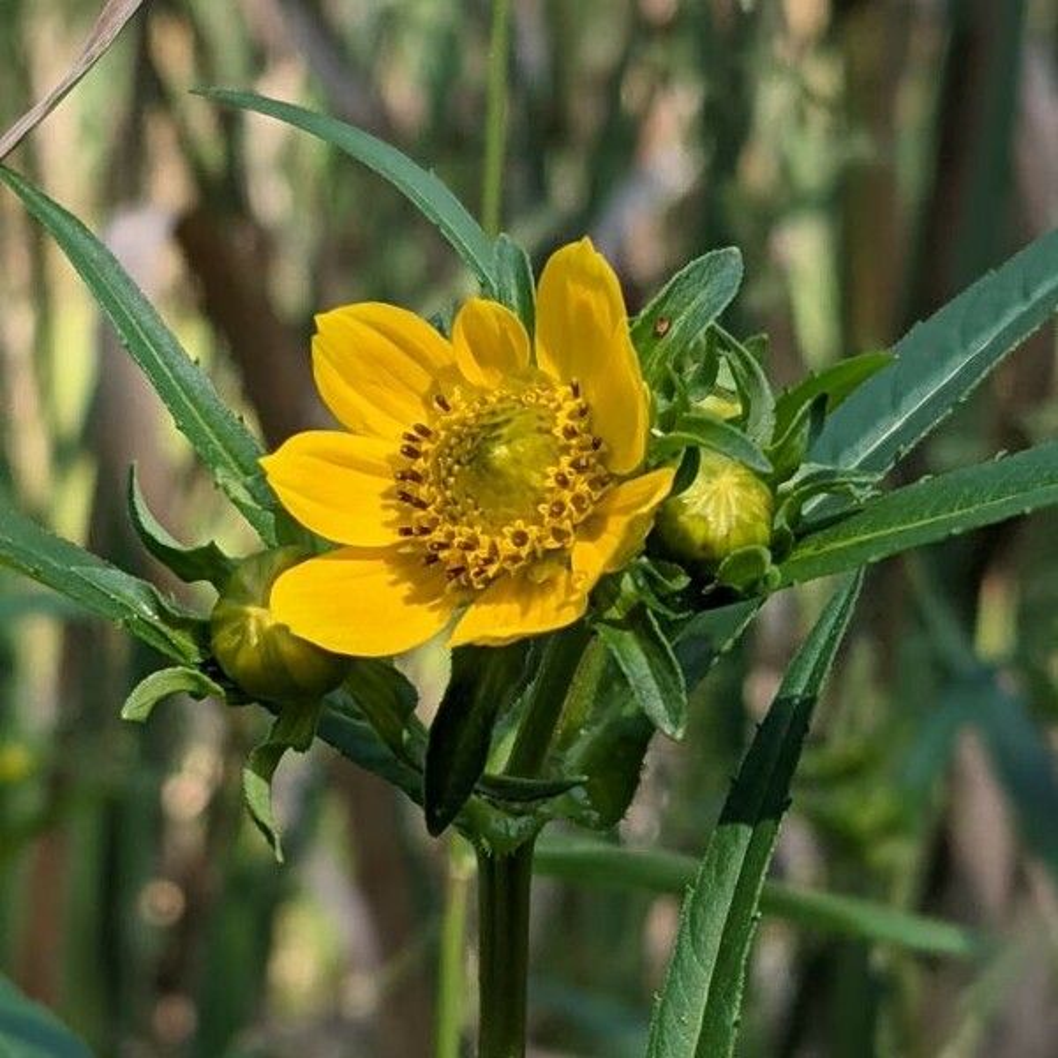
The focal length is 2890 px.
- distance from camera to the yellow flower at pixel <468, 468>: 201 millimeters
- the green stem at pixel <503, 951> distance to camera: 193 millimeters
- depth order the green leaf at pixel <773, 894> vs the yellow ray petal at pixel <593, 348> - farther: the green leaf
